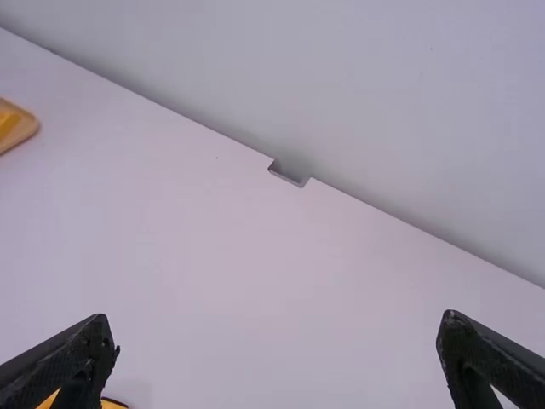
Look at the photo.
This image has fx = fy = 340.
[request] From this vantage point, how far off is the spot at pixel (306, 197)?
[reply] 0.508m
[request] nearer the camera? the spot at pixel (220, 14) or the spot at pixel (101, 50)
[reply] the spot at pixel (220, 14)
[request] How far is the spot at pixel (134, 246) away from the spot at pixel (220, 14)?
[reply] 0.337m
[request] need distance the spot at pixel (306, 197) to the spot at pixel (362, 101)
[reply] 0.157m
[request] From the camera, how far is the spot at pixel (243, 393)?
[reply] 0.333m
